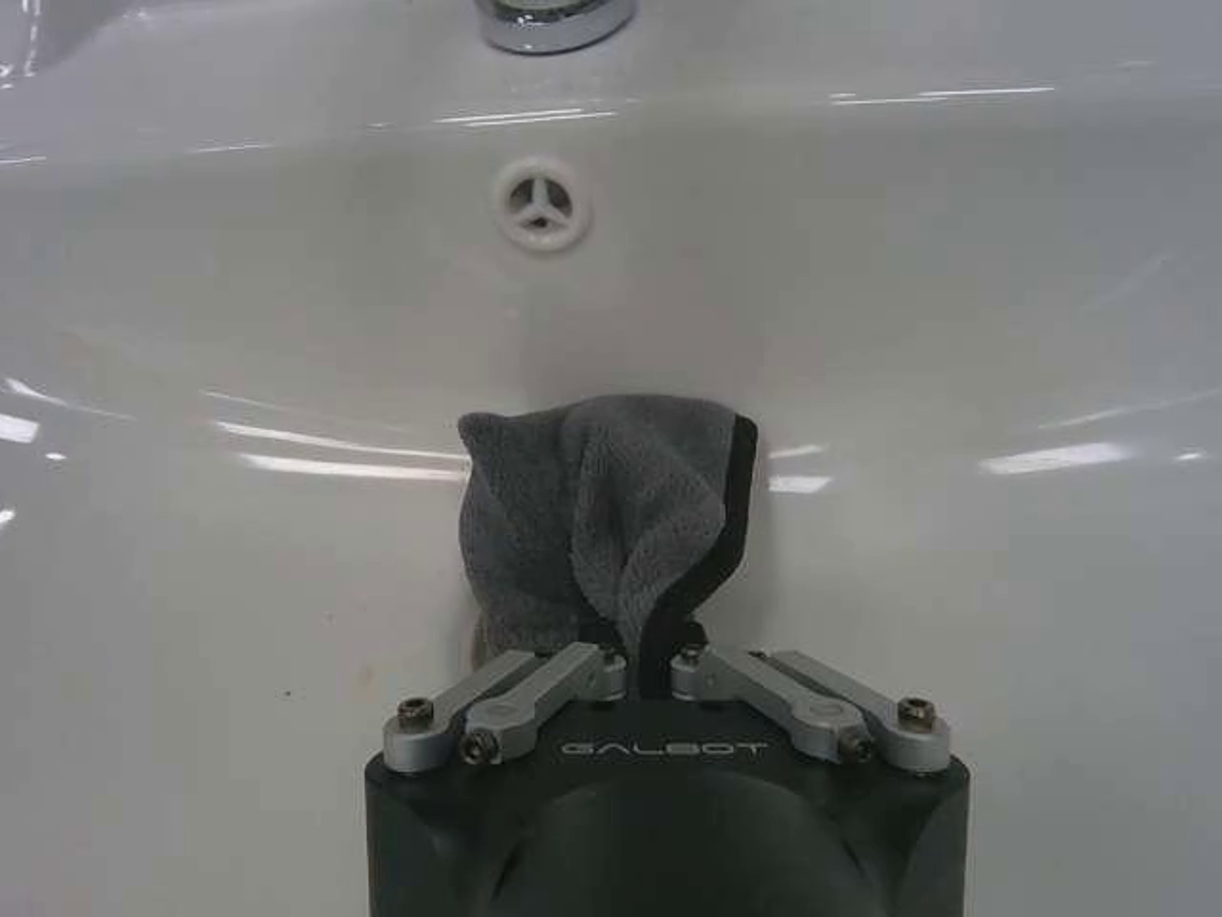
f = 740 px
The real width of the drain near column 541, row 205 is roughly 0.027 m.
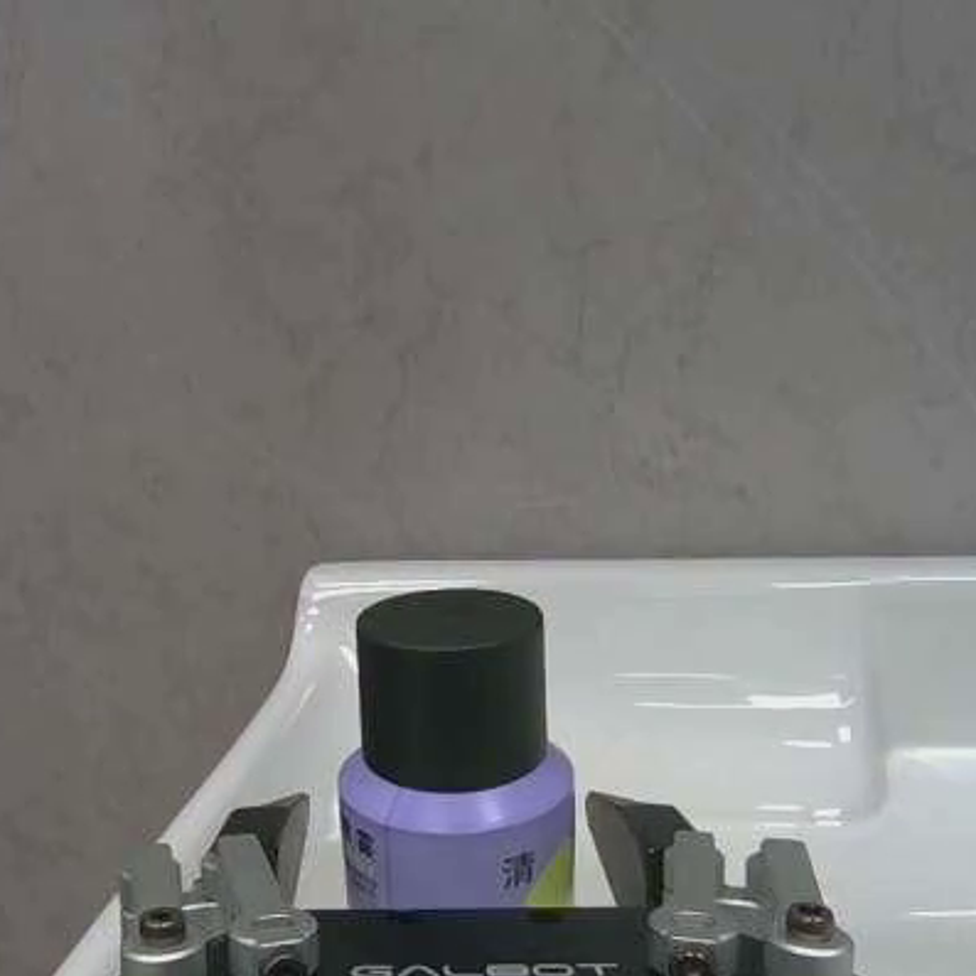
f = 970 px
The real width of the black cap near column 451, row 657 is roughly 0.032 m.
